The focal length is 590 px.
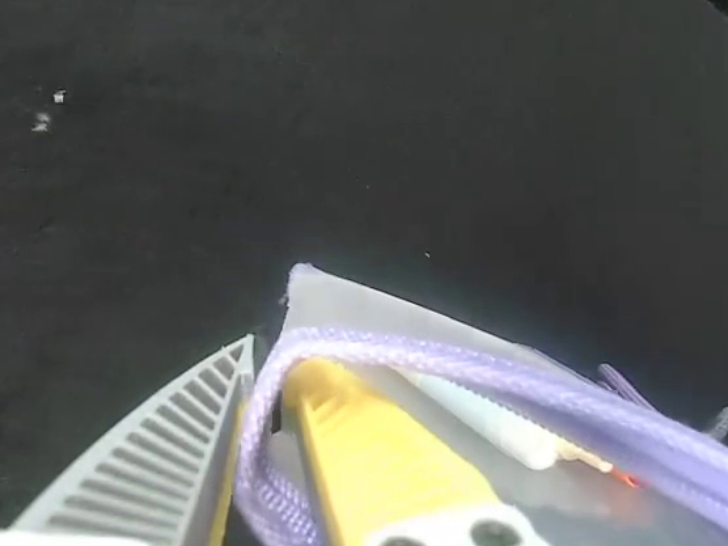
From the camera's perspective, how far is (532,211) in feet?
1.071

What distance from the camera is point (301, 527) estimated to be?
0.108 meters

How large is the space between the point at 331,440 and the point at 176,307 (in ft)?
0.641

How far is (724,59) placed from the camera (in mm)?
357

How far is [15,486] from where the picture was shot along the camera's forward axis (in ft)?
0.860

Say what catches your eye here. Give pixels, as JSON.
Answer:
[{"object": "white stick", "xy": [489, 427]}]

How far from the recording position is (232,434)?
110mm

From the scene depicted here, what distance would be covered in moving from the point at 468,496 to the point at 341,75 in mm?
254

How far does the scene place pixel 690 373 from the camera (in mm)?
347

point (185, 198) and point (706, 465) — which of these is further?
point (185, 198)

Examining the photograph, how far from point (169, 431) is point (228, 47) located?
236 millimetres

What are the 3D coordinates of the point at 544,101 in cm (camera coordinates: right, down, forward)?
(9.8, -9.4, 33.0)

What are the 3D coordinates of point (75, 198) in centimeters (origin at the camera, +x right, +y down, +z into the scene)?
(-13.4, -3.5, 26.9)

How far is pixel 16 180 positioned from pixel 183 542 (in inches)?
9.48

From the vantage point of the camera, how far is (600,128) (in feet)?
1.107

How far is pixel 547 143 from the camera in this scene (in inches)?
12.98

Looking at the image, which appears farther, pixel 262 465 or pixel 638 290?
pixel 638 290
